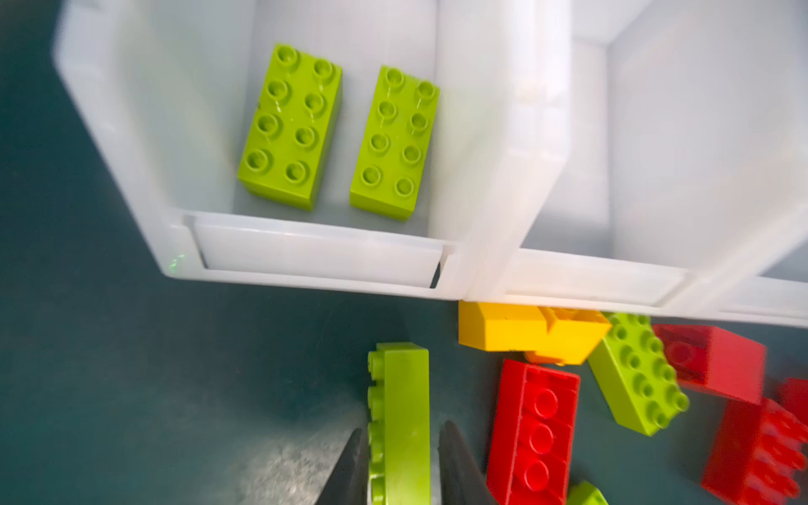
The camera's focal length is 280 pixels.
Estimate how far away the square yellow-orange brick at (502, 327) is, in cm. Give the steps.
True span ≈ 4.0 cm
Edges: (459, 324), (545, 330)
Apparent span = √((545 − 459)² + (330 − 324)²) = 86 px
Distance from the camera = focal length × true span / apparent span = 280 × 4.0 / 86 = 13.0 cm
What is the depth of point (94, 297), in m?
0.122
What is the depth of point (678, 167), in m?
0.145
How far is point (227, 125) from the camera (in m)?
0.122
